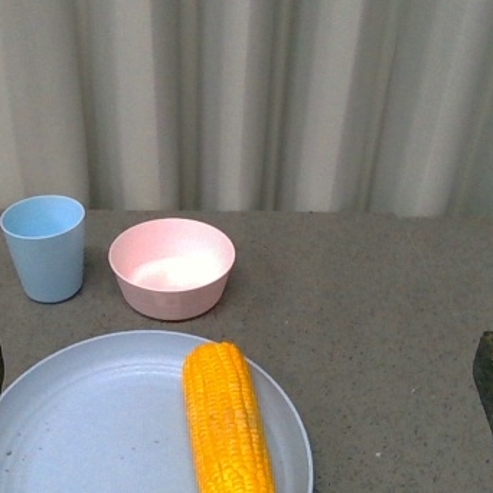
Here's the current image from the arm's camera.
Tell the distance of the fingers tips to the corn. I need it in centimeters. 28.6 centimeters
